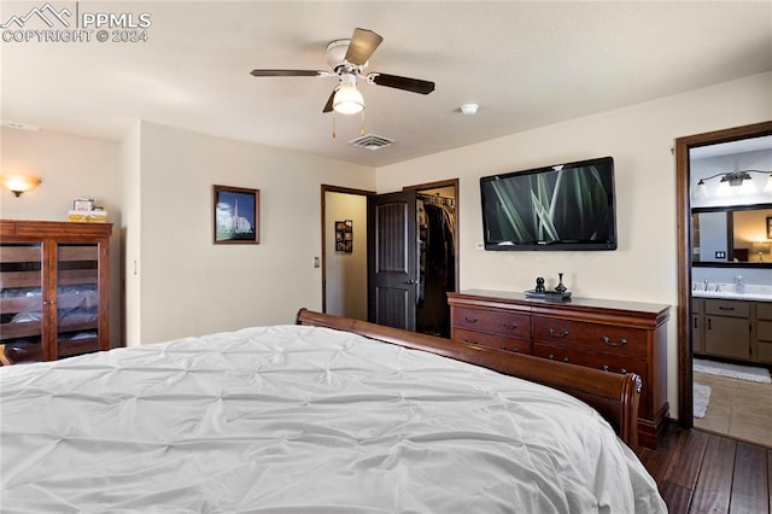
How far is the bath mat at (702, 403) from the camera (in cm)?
316.8
